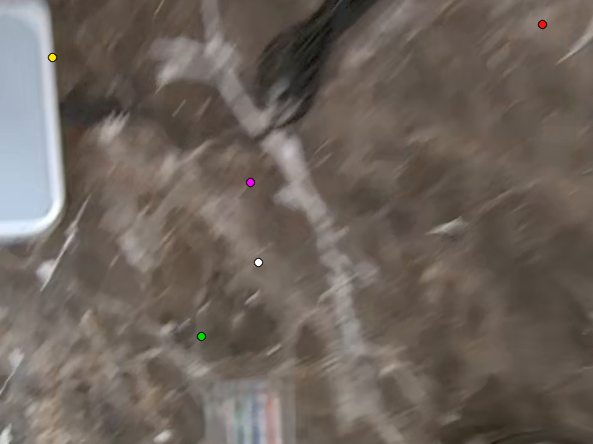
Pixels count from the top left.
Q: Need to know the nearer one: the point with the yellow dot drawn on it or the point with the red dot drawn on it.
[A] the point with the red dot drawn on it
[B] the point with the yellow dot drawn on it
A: B
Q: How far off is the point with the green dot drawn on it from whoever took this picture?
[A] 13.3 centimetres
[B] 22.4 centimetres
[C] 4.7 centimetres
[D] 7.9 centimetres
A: B
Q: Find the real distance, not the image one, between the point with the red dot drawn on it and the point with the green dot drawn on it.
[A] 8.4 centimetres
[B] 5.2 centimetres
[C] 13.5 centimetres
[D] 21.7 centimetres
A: D
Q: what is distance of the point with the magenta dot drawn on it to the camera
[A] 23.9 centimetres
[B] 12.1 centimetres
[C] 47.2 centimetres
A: A
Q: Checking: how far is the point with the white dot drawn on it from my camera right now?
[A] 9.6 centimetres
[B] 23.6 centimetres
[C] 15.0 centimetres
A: B
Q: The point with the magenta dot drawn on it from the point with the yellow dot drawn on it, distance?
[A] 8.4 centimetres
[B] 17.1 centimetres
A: A
